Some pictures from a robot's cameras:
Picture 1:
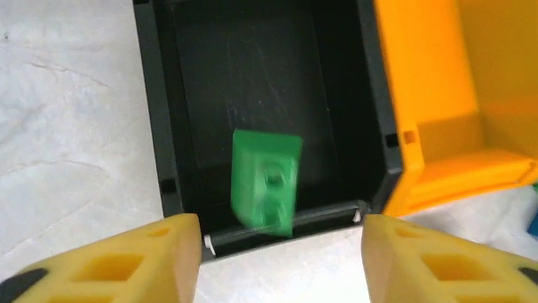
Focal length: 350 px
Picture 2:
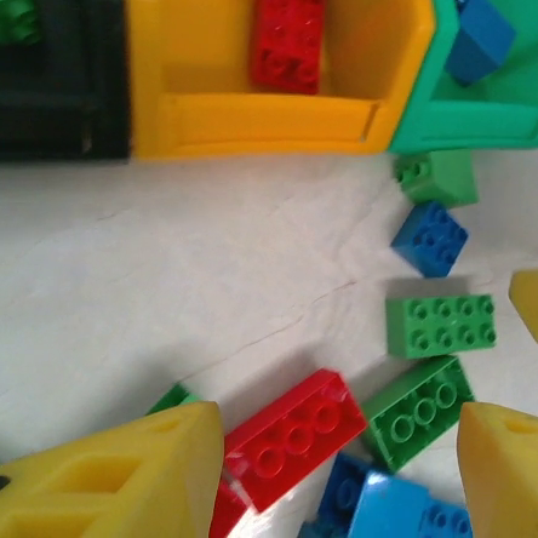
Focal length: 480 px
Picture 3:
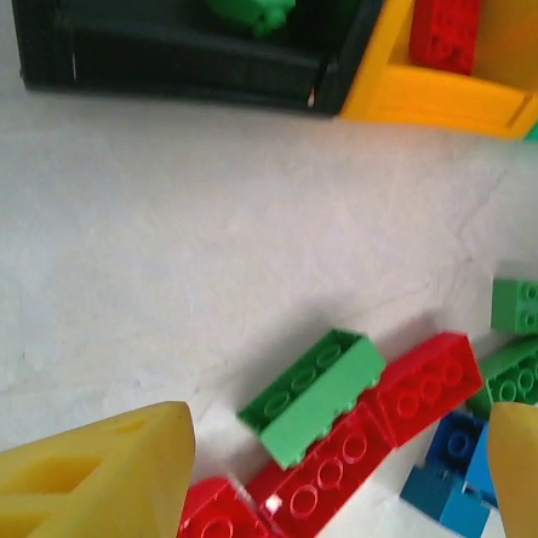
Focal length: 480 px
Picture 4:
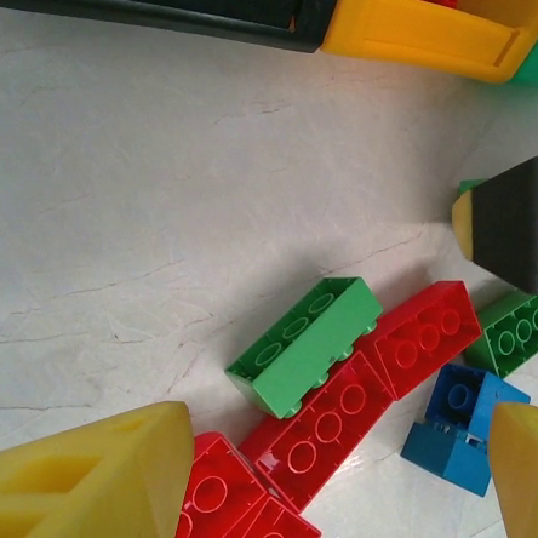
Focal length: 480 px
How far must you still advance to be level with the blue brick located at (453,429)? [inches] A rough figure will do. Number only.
4
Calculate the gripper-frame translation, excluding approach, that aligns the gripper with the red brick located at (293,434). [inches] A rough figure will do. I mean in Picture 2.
left by 1, then down by 4
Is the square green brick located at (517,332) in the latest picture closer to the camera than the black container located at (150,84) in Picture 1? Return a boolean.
False
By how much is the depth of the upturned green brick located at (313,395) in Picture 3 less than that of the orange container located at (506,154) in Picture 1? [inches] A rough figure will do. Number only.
2
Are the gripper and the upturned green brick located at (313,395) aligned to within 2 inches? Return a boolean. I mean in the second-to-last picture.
False
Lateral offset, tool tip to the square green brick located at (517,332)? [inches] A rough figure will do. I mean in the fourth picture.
right by 4
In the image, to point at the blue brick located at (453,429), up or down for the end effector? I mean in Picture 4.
down
